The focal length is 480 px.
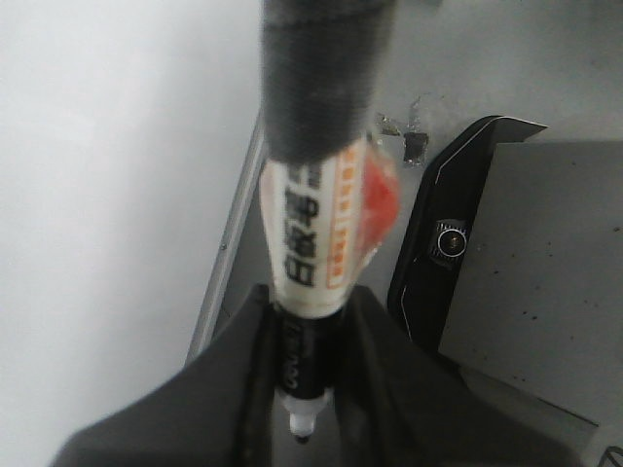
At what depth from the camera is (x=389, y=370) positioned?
0.079m

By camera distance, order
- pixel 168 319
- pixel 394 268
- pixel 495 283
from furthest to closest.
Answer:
pixel 394 268
pixel 495 283
pixel 168 319

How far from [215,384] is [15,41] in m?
0.242

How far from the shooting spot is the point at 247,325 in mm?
98

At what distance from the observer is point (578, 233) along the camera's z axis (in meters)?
0.580

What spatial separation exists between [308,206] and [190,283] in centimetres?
30.2

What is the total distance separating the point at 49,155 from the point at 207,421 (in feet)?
0.816

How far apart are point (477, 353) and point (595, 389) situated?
225 millimetres

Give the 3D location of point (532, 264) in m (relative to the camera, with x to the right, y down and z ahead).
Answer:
(0.295, 0.070, 0.642)

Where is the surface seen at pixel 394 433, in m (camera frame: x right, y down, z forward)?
(0.011, 0.029, 0.064)

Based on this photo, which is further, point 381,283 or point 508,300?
point 381,283

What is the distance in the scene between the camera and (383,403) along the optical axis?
0.072 meters

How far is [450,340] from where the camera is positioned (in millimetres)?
797

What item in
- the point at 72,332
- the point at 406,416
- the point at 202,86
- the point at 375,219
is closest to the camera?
the point at 406,416

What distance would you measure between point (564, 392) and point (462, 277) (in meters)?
0.312

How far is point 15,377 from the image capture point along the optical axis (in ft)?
0.905

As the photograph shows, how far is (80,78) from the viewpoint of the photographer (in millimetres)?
269

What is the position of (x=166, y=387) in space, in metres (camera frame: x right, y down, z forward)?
(-0.022, 0.027, 0.074)

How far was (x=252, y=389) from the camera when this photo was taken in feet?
0.242

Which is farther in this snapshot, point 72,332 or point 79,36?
point 72,332

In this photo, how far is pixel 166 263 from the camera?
0.341m

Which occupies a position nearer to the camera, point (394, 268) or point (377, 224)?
point (377, 224)

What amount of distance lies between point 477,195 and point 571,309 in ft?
1.216
